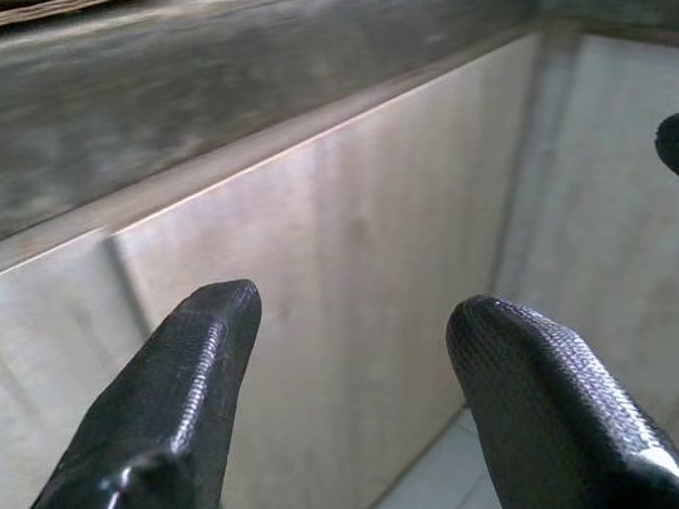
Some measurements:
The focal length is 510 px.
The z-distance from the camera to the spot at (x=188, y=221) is 29.9cm.
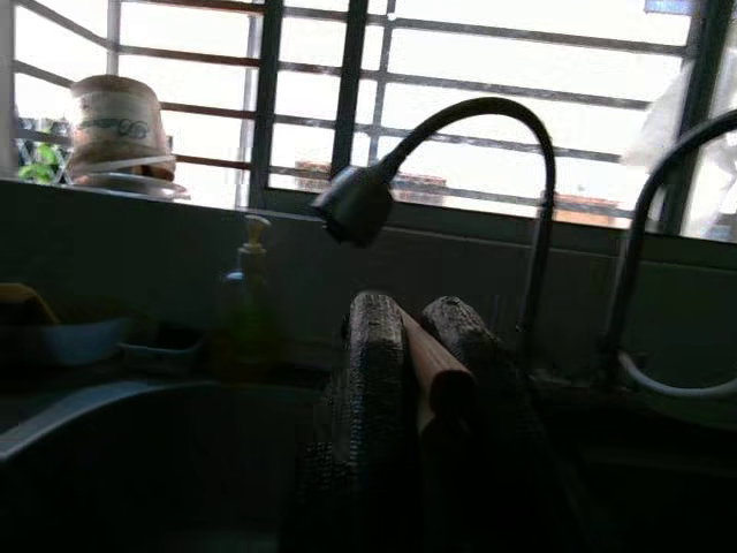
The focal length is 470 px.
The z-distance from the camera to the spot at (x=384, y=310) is 9.1cm.
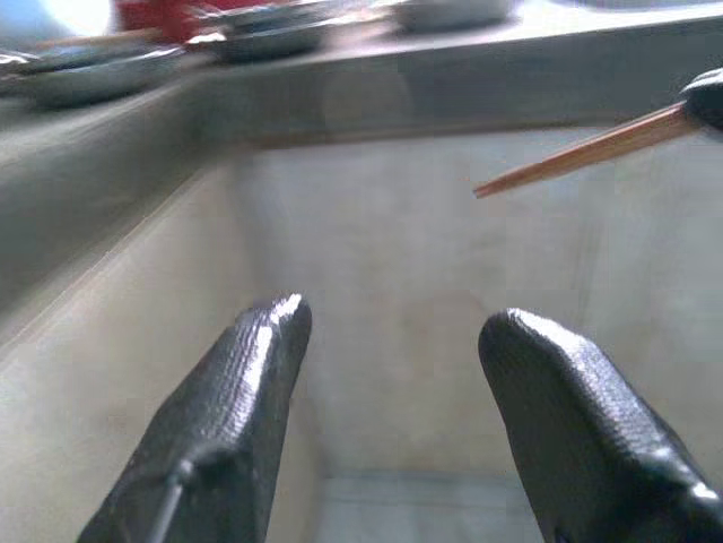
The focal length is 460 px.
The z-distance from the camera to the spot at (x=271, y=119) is 50.3cm.
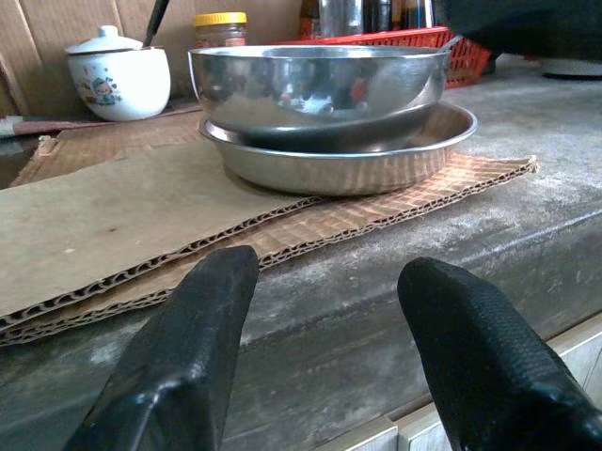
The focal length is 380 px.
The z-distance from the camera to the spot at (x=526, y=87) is 49.8cm.
